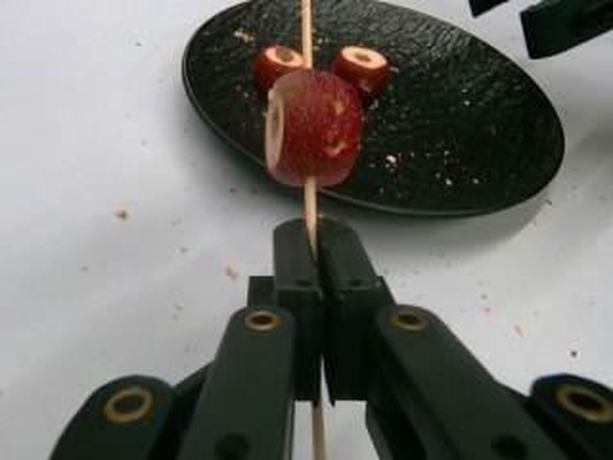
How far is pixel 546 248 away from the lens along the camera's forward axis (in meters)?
0.207

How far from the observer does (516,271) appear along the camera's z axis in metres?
0.193

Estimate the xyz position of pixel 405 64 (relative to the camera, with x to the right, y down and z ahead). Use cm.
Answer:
(6.4, -10.9, 27.8)

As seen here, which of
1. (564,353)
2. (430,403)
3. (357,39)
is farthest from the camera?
(357,39)

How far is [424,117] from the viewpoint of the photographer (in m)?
0.244

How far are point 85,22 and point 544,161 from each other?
289 mm

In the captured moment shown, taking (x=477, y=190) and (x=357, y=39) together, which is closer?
(x=477, y=190)

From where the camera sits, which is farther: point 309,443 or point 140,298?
point 140,298

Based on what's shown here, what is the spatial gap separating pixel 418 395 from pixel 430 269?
0.135 m

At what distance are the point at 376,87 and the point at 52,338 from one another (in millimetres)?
199

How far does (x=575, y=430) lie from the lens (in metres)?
0.054

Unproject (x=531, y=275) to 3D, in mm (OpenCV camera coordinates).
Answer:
(100, 20, 194)

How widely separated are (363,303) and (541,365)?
0.125 m

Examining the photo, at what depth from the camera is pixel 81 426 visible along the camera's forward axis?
5.0 centimetres

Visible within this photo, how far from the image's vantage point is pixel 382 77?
0.235 meters

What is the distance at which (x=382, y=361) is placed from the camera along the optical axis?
6.7cm

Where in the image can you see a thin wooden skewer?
(309,202)

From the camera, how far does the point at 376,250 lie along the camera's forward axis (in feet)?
0.609
